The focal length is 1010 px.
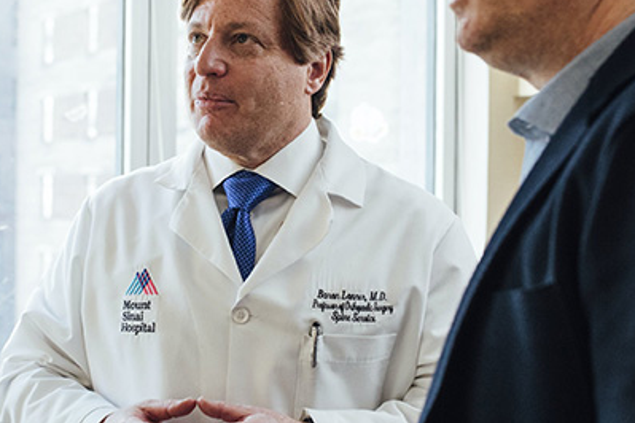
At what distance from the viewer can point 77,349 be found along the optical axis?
5.11 feet

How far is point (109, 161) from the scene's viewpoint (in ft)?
7.58

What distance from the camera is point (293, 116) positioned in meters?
1.59

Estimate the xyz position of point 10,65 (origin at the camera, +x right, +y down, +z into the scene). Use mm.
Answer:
(-668, -317, 2176)

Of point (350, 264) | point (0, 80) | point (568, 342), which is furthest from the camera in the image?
point (0, 80)

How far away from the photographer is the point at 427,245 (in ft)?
5.12

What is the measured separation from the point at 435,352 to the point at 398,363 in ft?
0.20

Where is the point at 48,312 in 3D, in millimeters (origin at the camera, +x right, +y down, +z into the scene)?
(-424, 159, 1584)

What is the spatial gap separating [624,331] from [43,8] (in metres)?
1.83

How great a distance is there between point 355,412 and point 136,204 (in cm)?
49

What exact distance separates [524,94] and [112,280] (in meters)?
1.50

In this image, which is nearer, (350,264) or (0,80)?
(350,264)

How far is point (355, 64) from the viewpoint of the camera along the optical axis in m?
2.64

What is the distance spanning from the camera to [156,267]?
1.52 metres

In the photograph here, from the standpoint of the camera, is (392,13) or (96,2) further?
(392,13)

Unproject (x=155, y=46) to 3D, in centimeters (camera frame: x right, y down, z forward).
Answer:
(-37, -38, 230)

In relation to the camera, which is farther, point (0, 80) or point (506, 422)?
point (0, 80)

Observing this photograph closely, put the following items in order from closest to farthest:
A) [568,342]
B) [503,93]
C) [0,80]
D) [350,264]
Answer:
[568,342], [350,264], [0,80], [503,93]

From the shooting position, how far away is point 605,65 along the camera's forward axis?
763 mm

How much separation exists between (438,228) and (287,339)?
0.31 m

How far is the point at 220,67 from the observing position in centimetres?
153

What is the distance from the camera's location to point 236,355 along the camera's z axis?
144cm

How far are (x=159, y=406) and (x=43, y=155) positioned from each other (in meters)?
1.04
